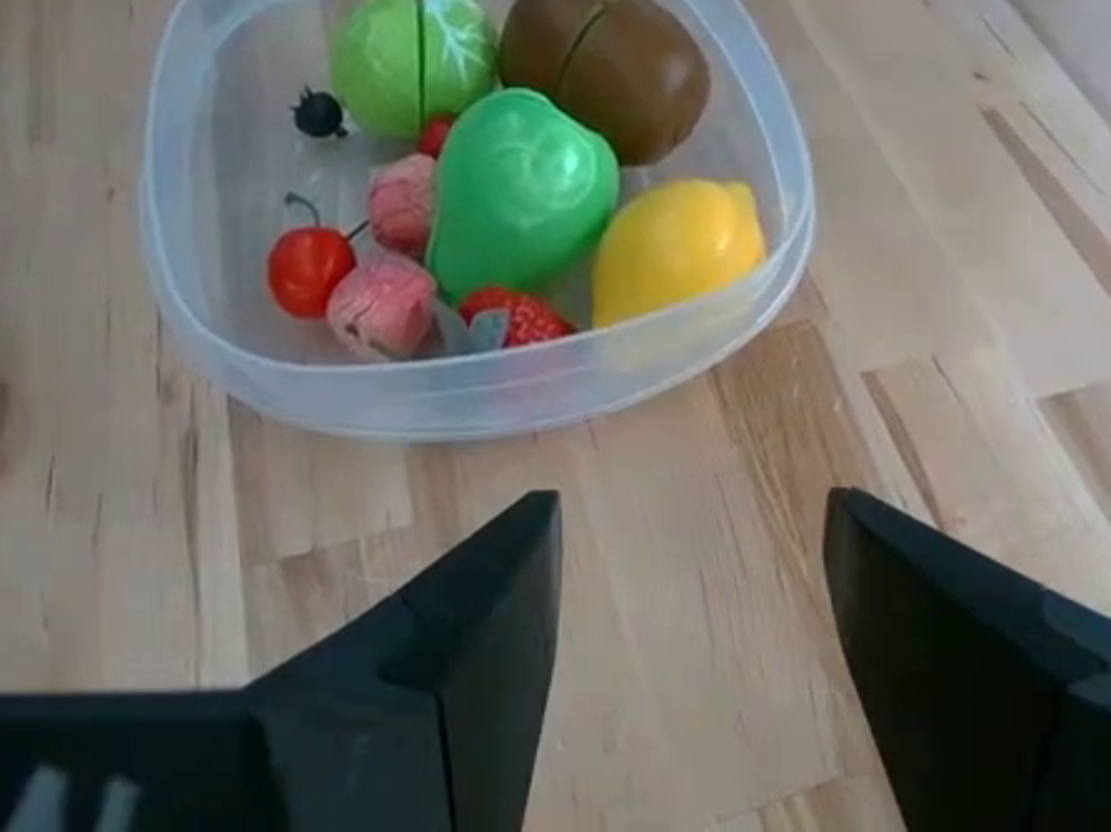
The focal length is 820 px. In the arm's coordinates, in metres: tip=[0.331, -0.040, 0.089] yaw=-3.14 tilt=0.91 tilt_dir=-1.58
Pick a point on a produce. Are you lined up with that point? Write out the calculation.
Produce: pixel (525, 178)
Spot straight below the gripper: (664, 684)
Offset right in the picture ≈ -0.038 m
Offset up in the picture ≈ 0.116 m
Picture right, in the arm's axes = (cos(yaw), sin(yaw)) = (cos(-3.14), sin(-3.14)) = (-1.000, -0.002)
Picture up, in the arm's axes = (-sin(yaw), cos(yaw)) = (0.002, -1.000)
Move = offset right × picture right + offset up × picture up = -0.038 × (-1.000, -0.002) + 0.116 × (0.002, -1.000) = (0.038, -0.116) m
Target = tip + move = (0.331, -0.040) + (0.038, -0.116) = (0.369, -0.156) m
Length of the move = √(0.038² + (-0.116)²) = 0.122 m
Lined up (within 0.02 m)? 0.122 ≥ 0.02, so no
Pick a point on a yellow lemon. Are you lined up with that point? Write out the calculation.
Yellow lemon: pixel (680, 243)
Spot straight below the gripper: (664, 684)
Offset right in the picture ≈ 0.003 m
Offset up in the picture ≈ 0.103 m
Picture right, in the arm's axes = (cos(yaw), sin(yaw)) = (cos(-3.14), sin(-3.14)) = (-1.000, -0.002)
Picture up, in the arm's axes = (-sin(yaw), cos(yaw)) = (0.002, -1.000)
Move = offset right × picture right + offset up × picture up = 0.003 × (-1.000, -0.002) + 0.103 × (0.002, -1.000) = (-0.003, -0.103) m
Target = tip + move = (0.331, -0.040) + (-0.003, -0.103) = (0.328, -0.143) m
Length of the move = √((-0.003)² + (-0.103)²) = 0.103 m
Lined up (within 0.02 m)? 0.103 ≥ 0.02, so no
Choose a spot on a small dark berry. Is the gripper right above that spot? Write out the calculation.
Small dark berry: pixel (320, 118)
Spot straight below the gripper: (664, 684)
Offset right in the picture ≈ -0.111 m
Offset up in the picture ≈ 0.171 m
Picture right, in the arm's axes = (cos(yaw), sin(yaw)) = (cos(-3.14), sin(-3.14)) = (-1.000, -0.002)
Picture up, in the arm's axes = (-sin(yaw), cos(yaw)) = (0.002, -1.000)
Move = offset right × picture right + offset up × picture up = -0.111 × (-1.000, -0.002) + 0.171 × (0.002, -1.000) = (0.111, -0.171) m
Target = tip + move = (0.331, -0.040) + (0.111, -0.171) = (0.442, -0.211) m
Length of the move = √(0.111² + (-0.171)²) = 0.204 m
Lined up (within 0.02 m)? 0.204 ≥ 0.02, so no
